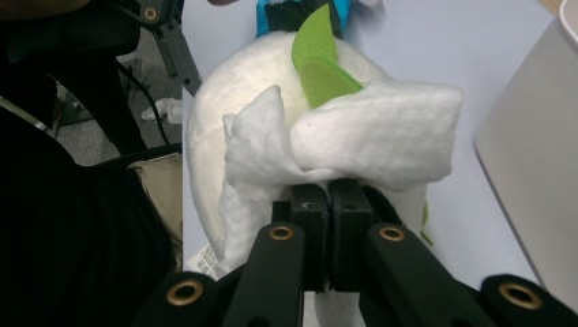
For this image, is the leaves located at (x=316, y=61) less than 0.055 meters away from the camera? Nope
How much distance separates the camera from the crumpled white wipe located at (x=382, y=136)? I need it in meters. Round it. About 0.09 meters
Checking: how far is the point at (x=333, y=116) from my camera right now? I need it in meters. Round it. About 0.09 meters
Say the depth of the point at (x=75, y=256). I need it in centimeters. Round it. About 33 centimeters
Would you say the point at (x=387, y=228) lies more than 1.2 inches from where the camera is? Yep
